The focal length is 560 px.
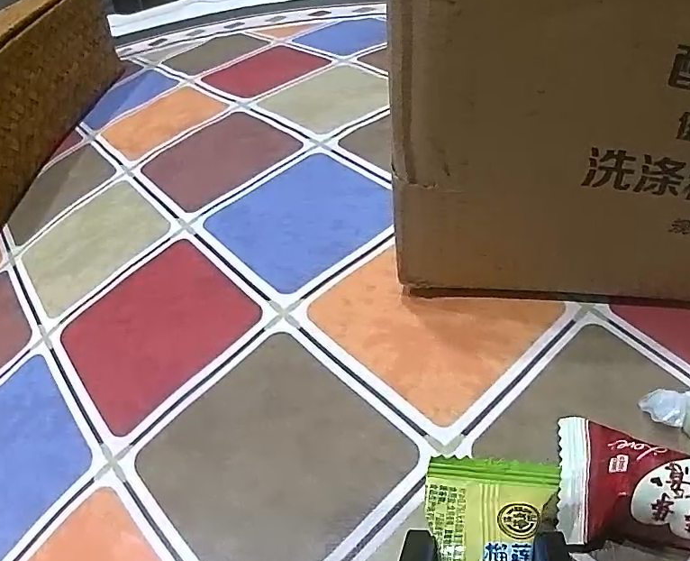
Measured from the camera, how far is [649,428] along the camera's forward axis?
0.140 metres

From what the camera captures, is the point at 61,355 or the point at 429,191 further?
the point at 61,355

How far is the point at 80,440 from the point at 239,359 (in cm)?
6.3

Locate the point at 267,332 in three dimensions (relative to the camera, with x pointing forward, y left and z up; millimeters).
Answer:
(187, 27, -17)

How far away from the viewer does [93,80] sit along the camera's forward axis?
369 millimetres

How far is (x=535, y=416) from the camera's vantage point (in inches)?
5.90

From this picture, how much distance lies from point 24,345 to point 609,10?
23.1cm

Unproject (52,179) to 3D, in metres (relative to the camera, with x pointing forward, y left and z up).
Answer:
(0.302, 0.180, 0.070)

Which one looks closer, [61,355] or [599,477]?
[599,477]

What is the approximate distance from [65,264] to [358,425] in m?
0.167

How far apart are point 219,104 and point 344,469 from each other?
0.250 m

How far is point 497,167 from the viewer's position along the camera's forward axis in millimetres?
143

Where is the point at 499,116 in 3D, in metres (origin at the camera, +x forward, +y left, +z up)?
(0.132, -0.036, 0.042)

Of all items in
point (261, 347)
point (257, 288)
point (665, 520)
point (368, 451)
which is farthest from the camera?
point (257, 288)

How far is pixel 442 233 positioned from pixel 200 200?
0.432 ft

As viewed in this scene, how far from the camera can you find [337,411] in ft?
0.528

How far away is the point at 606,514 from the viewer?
114 millimetres

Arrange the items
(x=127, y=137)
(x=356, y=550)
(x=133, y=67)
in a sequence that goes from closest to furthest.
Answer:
(x=356, y=550), (x=127, y=137), (x=133, y=67)

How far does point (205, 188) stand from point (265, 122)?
0.200 ft

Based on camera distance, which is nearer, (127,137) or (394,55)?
(394,55)

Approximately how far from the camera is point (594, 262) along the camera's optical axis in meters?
0.161

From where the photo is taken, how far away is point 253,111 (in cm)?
30.7

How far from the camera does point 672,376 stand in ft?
0.498
